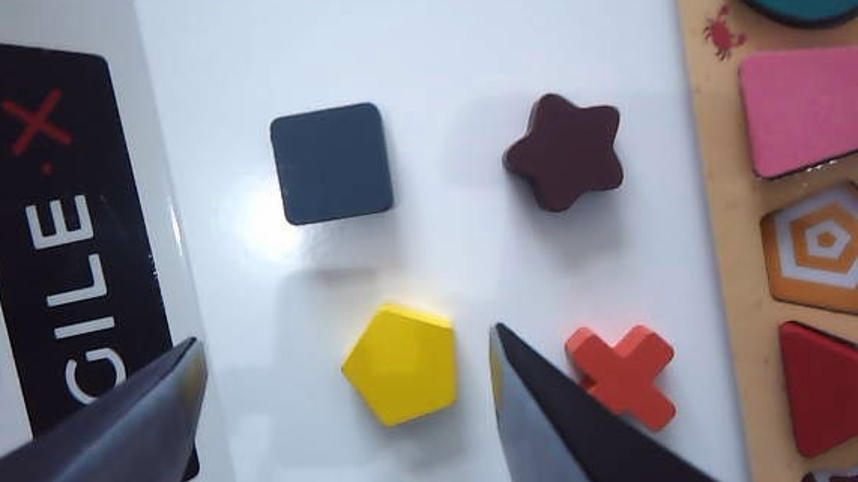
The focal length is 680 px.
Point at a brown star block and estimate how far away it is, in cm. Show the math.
Pixel: (565, 156)
Edges: (558, 95), (566, 208)
Apparent size = sqrt((566 - 558)^2 + (208 - 95)^2) = 113 px
True size: about 3.1 cm
Depth = focal length * true size / apparent size = 680 * 3.1 / 113 = 18.7 cm
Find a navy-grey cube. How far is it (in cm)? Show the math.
Pixel: (332, 149)
Edges: (278, 173), (386, 155)
Apparent size = sqrt((386 - 278)^2 + (173 - 155)^2) = 109 px
True size: about 3.2 cm
Depth = focal length * true size / apparent size = 680 * 3.2 / 109 = 20.0 cm
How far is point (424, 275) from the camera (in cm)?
20.7
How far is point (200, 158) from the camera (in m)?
0.214
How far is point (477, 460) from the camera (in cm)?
20.5
